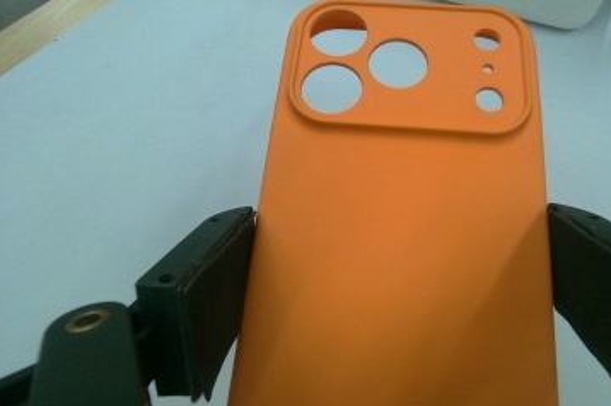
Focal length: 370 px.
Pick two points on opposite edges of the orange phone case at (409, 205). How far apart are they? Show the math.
Real size ≈ 6.7 cm
Opposite edges: (260, 205), (545, 205)
Apparent size = 545 - 260 = 285 px
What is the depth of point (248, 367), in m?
0.078
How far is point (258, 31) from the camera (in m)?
0.287
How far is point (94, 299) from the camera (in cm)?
18.5
